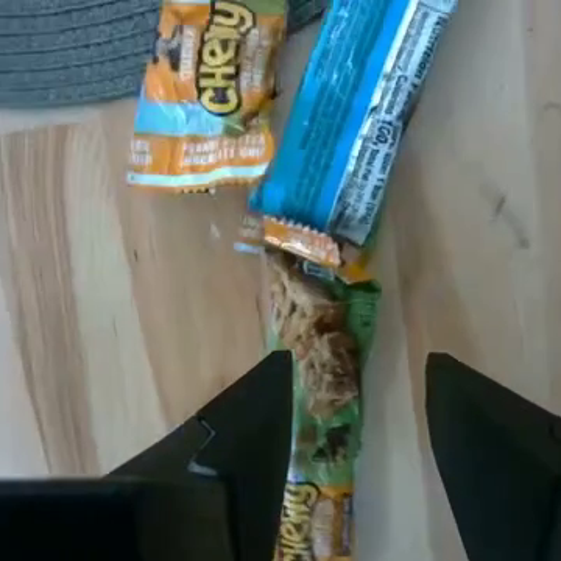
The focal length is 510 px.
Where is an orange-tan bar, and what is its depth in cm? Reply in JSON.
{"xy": [200, 86], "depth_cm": 13.5}
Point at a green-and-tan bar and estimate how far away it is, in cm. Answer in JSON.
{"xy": [320, 374], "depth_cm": 15.7}
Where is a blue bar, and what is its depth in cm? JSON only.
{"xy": [346, 116], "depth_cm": 14.5}
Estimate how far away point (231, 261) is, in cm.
16.7
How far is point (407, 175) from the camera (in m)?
0.16
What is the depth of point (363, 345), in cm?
16.2
